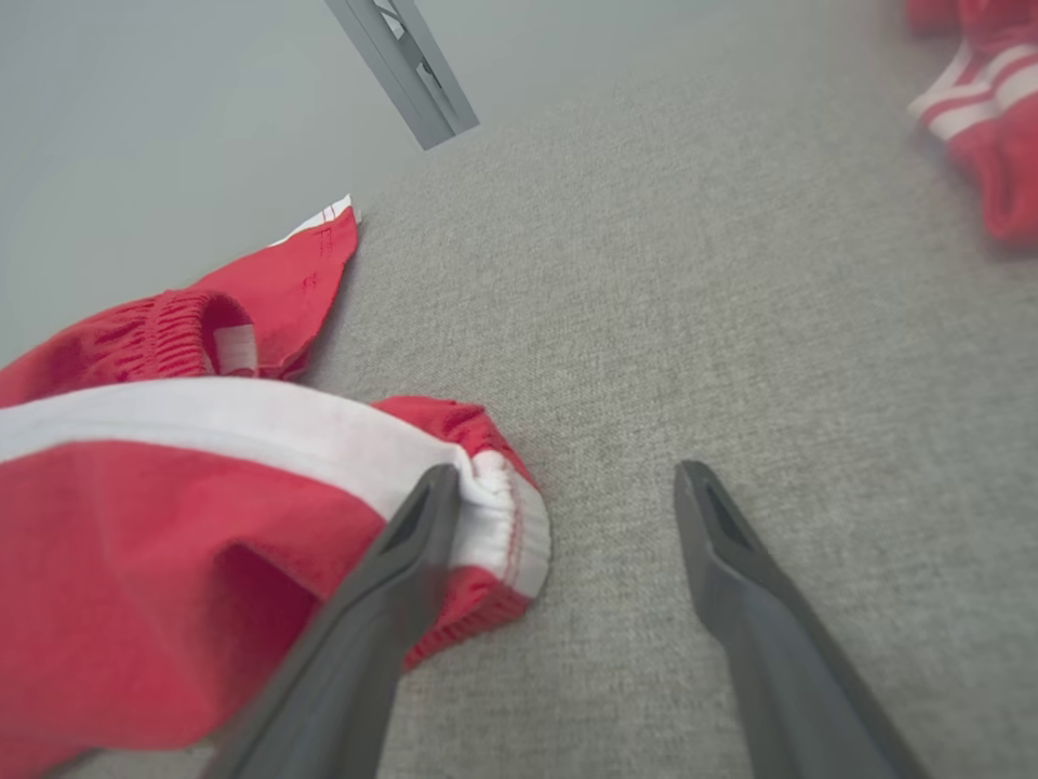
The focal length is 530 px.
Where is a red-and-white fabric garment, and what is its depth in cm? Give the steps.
Location: (120, 528)
Edge pixels: (160, 380), (222, 721)
Apparent span = sqrt((222 - 160)^2 + (721 - 380)^2) = 347 px
Real span: about 6.7 cm
Depth = focal length * real span / apparent span = 530 * 6.7 / 347 = 10.2 cm
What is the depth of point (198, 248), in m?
0.704
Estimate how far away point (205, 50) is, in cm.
52.4
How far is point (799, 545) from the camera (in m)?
0.086
